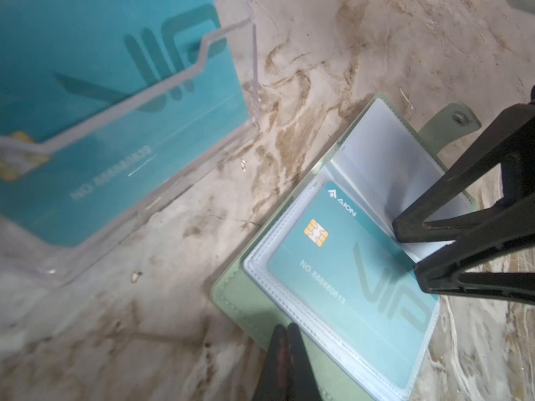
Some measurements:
Q: If the bluish card at <61, 59> is struck on the side facing toward the thin teal plastic credit card at <344, 268>, which way does it get knocked from the camera's view, right or left?
A: left
Q: A robot ignoring depth compares the image sizes of the thin teal plastic credit card at <344, 268> and the bluish card at <61, 59>. Would it overestimate or underestimate the true size of the bluish card at <61, 59> relative to the thin teal plastic credit card at <344, 268>?
A: overestimate
Q: If both were the same real size, which would look bigger in the photo: the thin teal plastic credit card at <344, 268> or the bluish card at <61, 59>?
A: the bluish card
Q: Project the centers of the bluish card at <61, 59> and the thin teal plastic credit card at <344, 268> onto the image's horizontal axis. Which end of the resulting interval, left or right, comes from the thin teal plastic credit card at <344, 268>?
A: right
